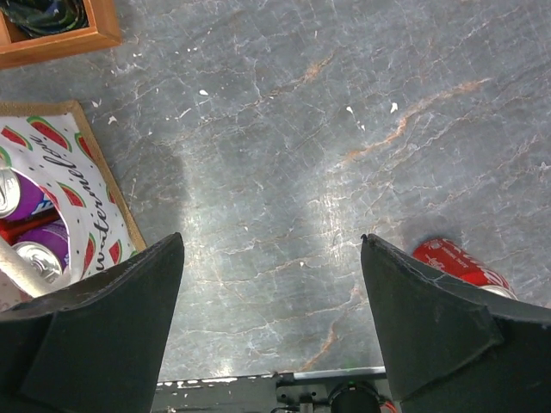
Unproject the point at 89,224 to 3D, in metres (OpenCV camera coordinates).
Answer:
(-0.166, 0.016, 0.298)

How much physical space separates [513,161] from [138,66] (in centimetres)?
42.6

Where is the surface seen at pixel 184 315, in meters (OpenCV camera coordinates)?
(-0.117, 0.139, 0.432)

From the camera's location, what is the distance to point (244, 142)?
0.38 meters

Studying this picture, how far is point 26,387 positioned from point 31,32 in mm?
387

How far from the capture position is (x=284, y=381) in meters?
0.45

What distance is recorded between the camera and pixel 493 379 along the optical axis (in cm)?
6.3

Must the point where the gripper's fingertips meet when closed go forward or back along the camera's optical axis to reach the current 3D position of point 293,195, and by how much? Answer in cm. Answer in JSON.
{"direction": "forward", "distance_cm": 24.0}

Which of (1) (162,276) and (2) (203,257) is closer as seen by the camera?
(1) (162,276)

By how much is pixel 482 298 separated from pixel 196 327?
1.341ft

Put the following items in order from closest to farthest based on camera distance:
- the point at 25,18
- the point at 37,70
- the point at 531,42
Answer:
the point at 25,18 < the point at 531,42 < the point at 37,70

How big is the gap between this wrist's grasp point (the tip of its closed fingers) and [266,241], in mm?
255

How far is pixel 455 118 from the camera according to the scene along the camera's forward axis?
36.0cm

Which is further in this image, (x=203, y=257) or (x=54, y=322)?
(x=203, y=257)

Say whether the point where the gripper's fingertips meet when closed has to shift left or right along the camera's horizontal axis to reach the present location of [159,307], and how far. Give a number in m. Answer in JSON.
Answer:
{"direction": "left", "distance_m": 0.039}

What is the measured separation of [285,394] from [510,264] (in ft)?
1.05

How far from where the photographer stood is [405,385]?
0.329ft

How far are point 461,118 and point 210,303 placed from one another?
0.36m

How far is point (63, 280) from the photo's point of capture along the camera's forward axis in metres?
0.26

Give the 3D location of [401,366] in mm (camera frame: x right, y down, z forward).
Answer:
(39, 49, 102)

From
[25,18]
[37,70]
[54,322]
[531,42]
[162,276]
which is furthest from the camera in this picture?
[37,70]

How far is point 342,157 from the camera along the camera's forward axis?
37.6 centimetres

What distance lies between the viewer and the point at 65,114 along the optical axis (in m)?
0.37

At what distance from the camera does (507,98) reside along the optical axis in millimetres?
352

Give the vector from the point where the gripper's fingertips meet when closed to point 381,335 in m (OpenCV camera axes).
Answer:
(0.040, 0.030, -0.028)

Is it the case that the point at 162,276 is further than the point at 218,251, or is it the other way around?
the point at 218,251

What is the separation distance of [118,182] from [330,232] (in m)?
0.26
